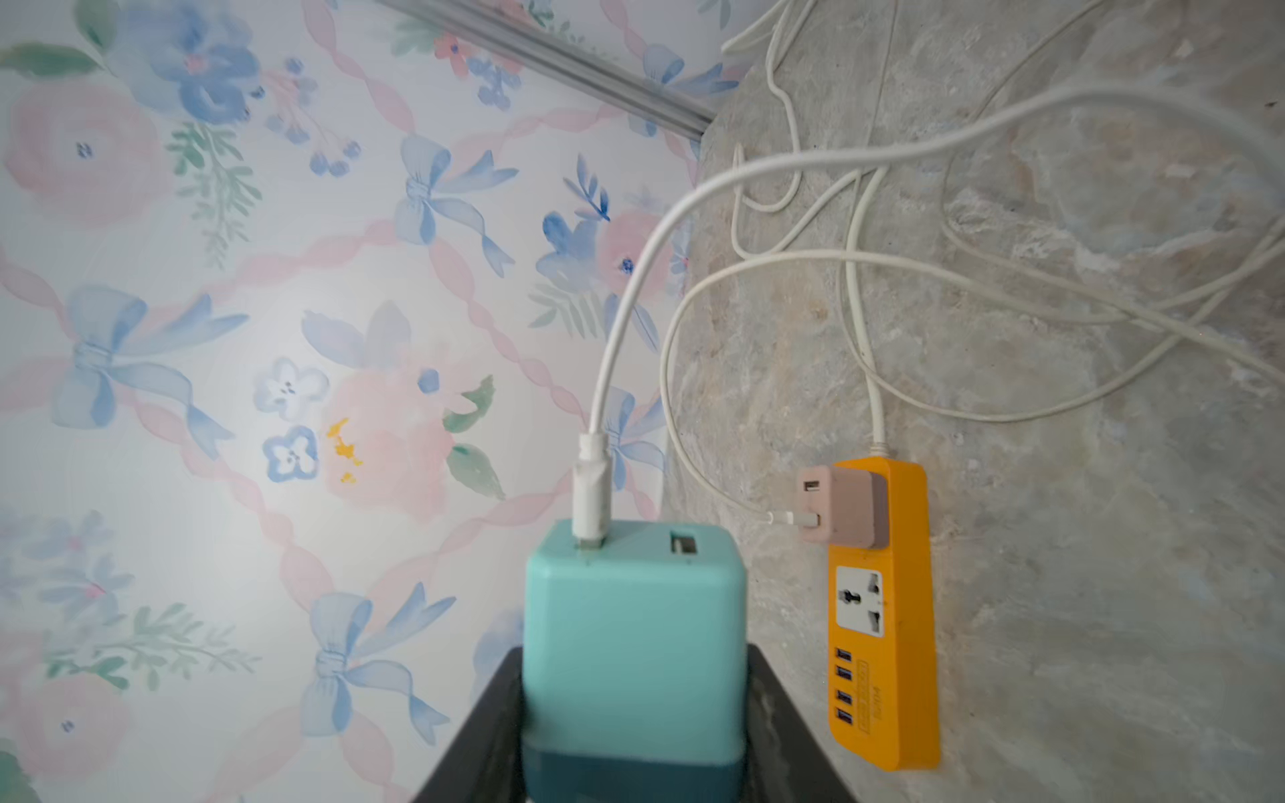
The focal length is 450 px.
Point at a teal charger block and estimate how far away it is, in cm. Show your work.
Position in the image: (636, 609)
Endpoints: (523, 661), (745, 661)
Apparent size = 745 - 523 = 222 px
Physical size ≈ 4.1 cm
Depth = focal length · physical size / apparent size = 450 · 4.1 / 222 = 8.3 cm
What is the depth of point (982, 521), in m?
0.243
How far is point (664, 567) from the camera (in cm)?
8.2
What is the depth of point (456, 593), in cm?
56.1
